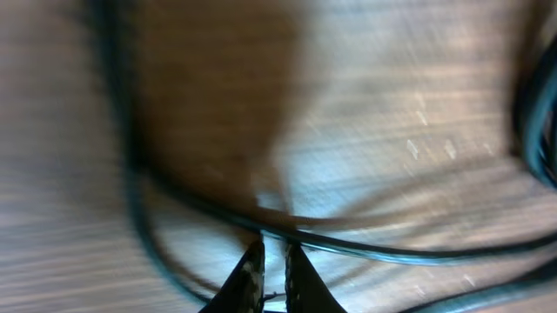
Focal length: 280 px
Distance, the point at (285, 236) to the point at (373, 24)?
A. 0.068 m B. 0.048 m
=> A.
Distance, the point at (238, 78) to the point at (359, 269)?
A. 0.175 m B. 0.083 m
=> B.
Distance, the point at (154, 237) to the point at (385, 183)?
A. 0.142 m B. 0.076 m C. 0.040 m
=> B.
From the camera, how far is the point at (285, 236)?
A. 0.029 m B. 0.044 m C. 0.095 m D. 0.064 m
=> C.
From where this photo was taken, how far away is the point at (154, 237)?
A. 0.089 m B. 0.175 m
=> A.
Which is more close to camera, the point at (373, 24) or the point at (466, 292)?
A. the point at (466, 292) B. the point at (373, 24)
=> B.
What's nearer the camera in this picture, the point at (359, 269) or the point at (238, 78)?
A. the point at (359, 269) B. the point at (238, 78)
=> B.
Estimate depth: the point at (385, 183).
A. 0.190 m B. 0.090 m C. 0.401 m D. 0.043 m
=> B.
